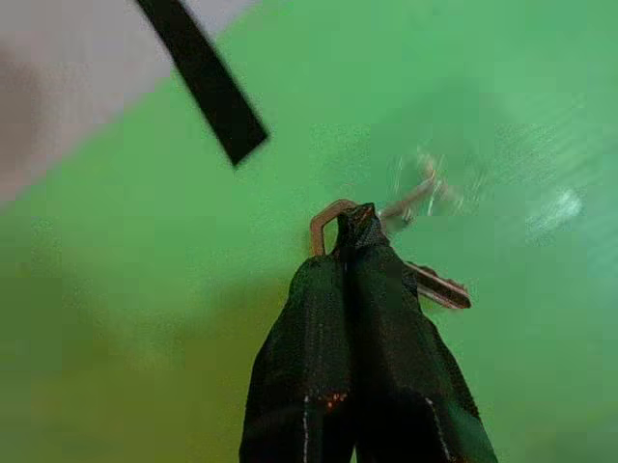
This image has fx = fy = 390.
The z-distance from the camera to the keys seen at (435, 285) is 4.2 inches.
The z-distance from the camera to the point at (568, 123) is 4.3 inches.
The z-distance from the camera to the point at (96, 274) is 5.7 inches.
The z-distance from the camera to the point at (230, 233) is 5.1 inches.
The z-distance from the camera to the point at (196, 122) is 5.6 inches.
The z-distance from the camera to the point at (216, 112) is 5.5 inches.
